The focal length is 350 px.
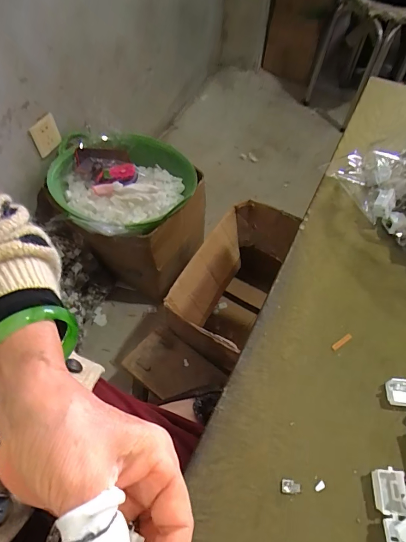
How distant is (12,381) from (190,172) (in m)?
0.854

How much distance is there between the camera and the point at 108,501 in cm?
15.7

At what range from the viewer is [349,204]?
1.293ft

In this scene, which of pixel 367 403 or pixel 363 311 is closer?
pixel 367 403

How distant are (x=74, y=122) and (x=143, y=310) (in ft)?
1.944

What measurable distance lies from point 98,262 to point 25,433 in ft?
2.909

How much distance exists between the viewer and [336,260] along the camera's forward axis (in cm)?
34.9

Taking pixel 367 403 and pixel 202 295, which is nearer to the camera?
pixel 367 403

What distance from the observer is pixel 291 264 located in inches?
13.66

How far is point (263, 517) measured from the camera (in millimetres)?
230

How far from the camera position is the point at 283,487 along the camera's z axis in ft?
0.784

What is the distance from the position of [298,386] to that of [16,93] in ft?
2.988

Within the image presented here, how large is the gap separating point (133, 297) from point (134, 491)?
98.9 cm

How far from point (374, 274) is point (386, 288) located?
0.017 m

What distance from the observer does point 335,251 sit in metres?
0.354

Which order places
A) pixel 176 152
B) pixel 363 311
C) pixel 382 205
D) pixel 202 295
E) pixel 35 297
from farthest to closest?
pixel 176 152 → pixel 202 295 → pixel 382 205 → pixel 363 311 → pixel 35 297

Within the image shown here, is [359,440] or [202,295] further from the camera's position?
[202,295]

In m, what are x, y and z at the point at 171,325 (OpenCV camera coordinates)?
(-0.071, 0.124, 0.799)

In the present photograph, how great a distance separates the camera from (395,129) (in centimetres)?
50.9

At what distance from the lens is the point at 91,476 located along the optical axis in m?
0.161

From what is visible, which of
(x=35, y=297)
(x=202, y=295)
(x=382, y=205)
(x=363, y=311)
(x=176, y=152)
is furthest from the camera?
(x=176, y=152)

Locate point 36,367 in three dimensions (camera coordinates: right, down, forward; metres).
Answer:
(-0.097, 0.057, 0.204)

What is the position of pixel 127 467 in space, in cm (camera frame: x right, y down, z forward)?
(-3.9, 10.2, 18.1)
